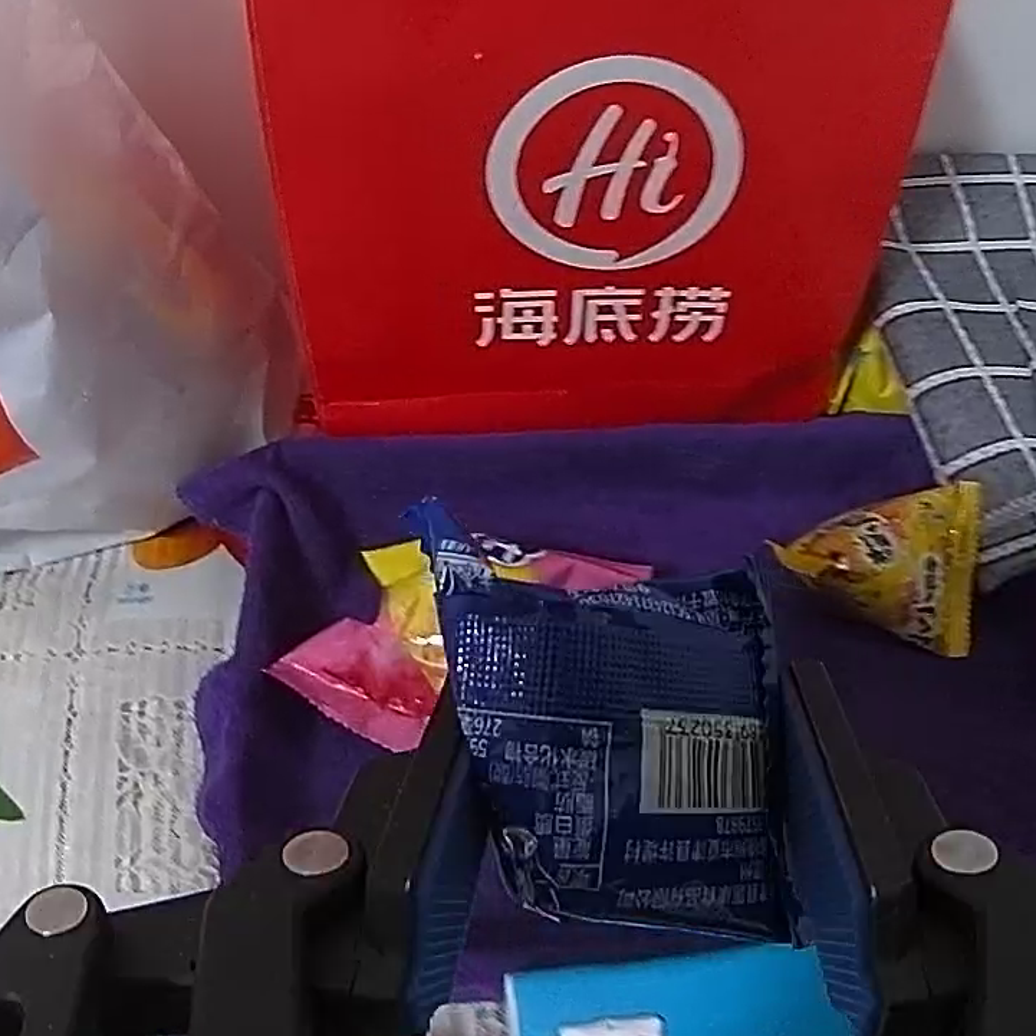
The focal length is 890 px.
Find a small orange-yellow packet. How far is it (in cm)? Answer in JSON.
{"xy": [903, 562], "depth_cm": 32.2}
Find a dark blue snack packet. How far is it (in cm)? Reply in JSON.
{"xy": [615, 717], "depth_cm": 9.6}
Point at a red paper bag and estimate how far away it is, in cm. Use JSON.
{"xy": [591, 62], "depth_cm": 24.9}
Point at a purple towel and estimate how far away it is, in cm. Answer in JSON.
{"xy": [1029, 743], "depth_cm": 31.8}
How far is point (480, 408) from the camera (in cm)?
35.4
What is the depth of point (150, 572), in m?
0.329
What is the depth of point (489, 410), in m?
0.355
